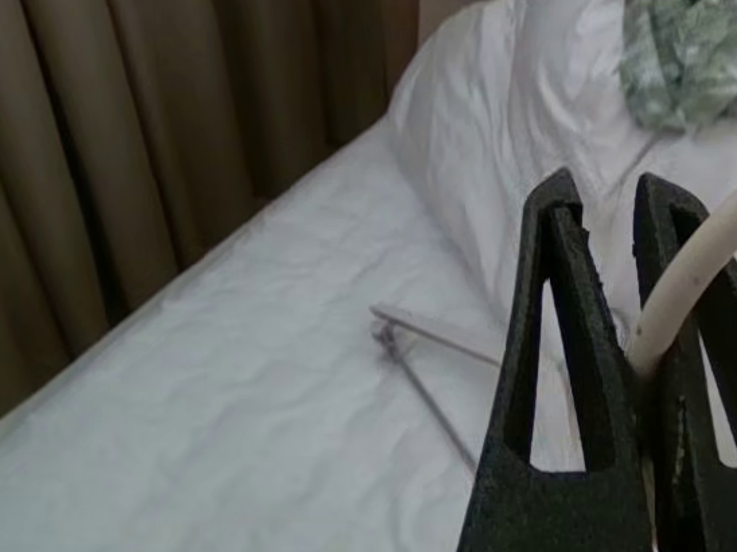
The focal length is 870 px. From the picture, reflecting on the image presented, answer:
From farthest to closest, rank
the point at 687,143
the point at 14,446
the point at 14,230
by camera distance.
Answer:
the point at 14,230 → the point at 14,446 → the point at 687,143

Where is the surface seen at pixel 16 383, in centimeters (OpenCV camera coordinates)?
(-63.0, 19.5, 177.9)

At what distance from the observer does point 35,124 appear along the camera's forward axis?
166.4cm

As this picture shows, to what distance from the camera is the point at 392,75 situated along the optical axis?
2.157 metres

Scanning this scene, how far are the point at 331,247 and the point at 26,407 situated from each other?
1.349 feet

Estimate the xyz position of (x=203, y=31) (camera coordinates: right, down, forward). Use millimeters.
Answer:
(-325, -503, 1859)

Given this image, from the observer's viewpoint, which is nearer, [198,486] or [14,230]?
[198,486]

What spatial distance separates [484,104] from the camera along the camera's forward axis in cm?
116.3

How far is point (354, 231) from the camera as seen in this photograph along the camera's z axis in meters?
1.267

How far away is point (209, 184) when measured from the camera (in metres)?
2.011

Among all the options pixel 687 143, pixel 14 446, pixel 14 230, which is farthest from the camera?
pixel 14 230

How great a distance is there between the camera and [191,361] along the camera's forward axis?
1.106 metres

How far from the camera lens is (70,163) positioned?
178.1 centimetres

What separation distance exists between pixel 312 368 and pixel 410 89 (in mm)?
478

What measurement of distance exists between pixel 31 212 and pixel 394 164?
72.9 centimetres

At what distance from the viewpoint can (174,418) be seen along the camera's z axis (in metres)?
1.041

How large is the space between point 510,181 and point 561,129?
0.131m

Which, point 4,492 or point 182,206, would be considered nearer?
point 4,492

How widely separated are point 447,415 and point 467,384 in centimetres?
4.6

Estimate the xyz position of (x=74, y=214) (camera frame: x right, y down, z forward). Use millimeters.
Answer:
(-538, -120, 1783)

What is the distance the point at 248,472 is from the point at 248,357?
167mm

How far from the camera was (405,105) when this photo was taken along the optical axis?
133.2 cm

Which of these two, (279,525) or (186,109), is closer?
(279,525)
